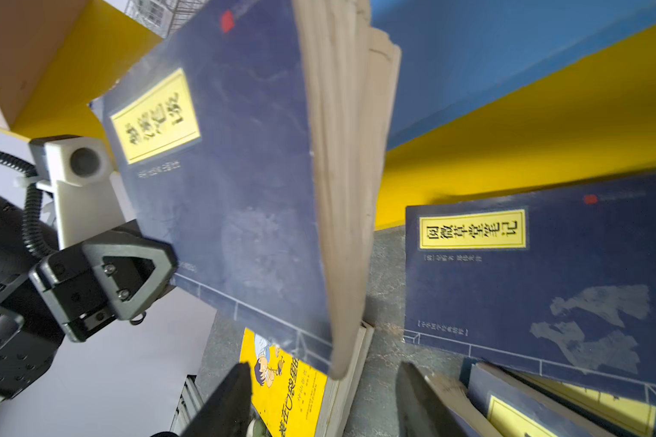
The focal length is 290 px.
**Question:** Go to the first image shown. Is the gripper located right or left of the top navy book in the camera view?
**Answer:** Right.

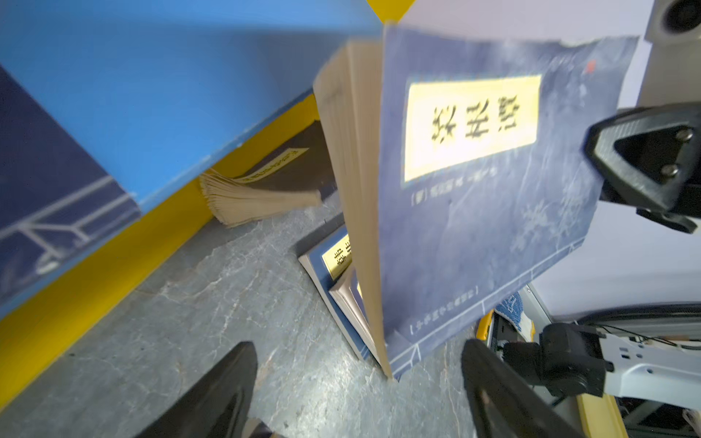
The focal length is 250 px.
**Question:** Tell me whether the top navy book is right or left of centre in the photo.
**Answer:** Right.

